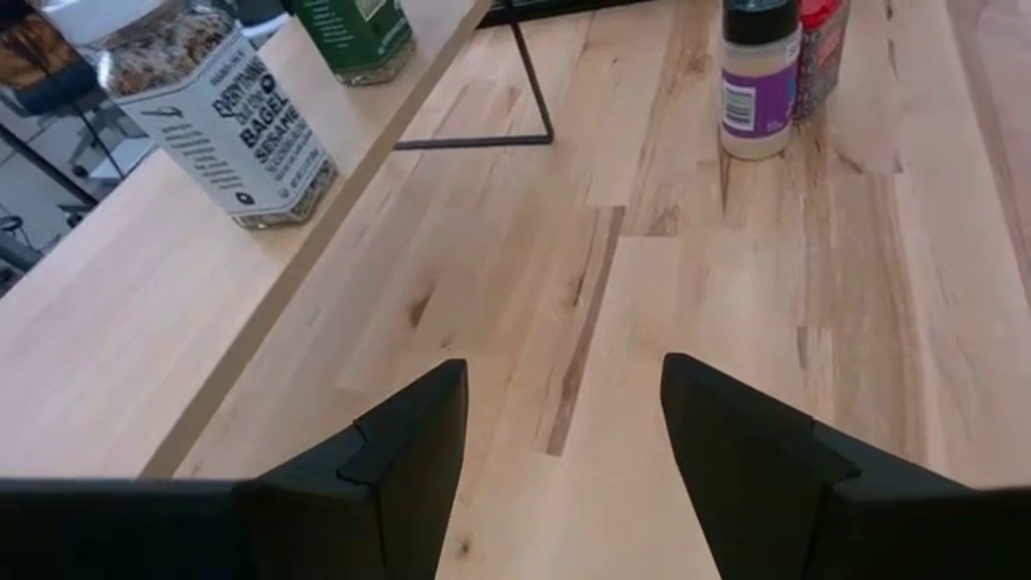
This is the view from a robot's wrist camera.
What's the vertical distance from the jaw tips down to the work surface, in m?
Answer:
0.181 m
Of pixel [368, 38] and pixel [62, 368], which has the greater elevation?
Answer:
Pixel [368, 38]
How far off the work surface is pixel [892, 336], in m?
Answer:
0.000 m
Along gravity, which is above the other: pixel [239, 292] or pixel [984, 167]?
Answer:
Pixel [239, 292]
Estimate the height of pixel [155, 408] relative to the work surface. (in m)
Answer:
0.147 m
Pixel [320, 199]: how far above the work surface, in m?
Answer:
0.147 m
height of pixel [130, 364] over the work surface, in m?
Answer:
0.147 m
